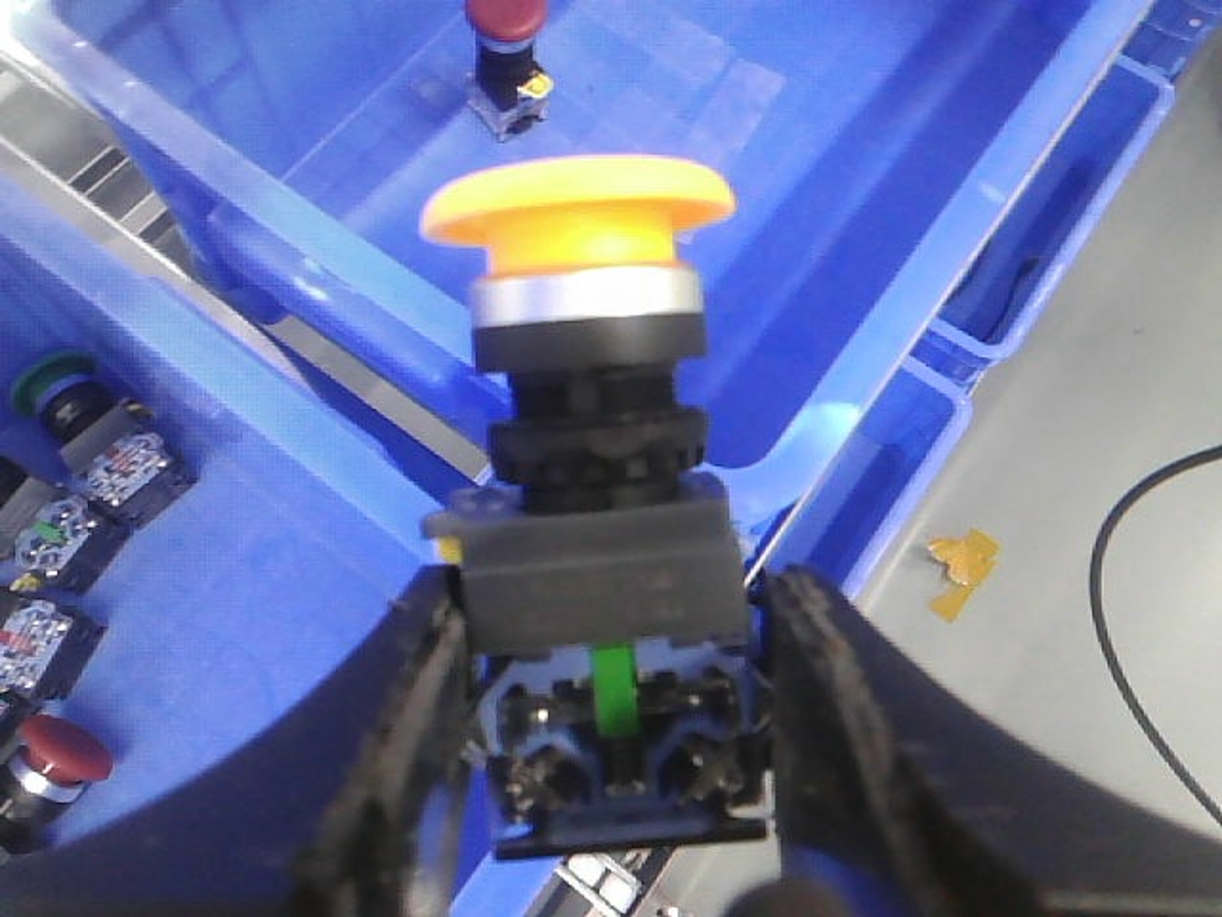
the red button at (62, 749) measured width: 2.2 centimeters
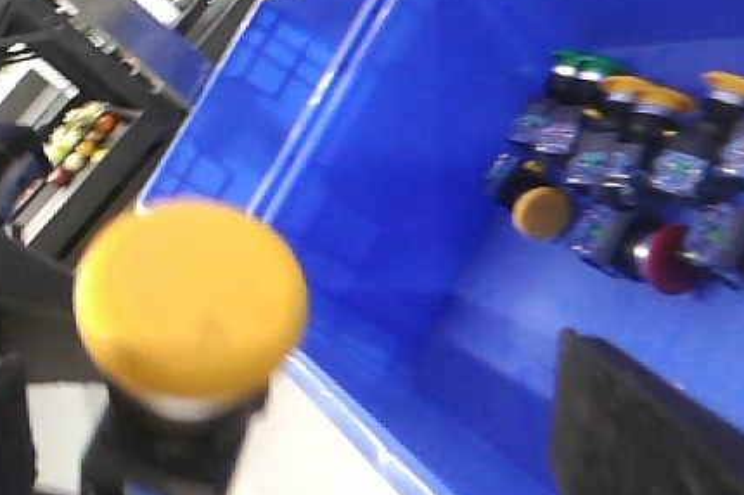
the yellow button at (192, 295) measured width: 4.2 centimeters
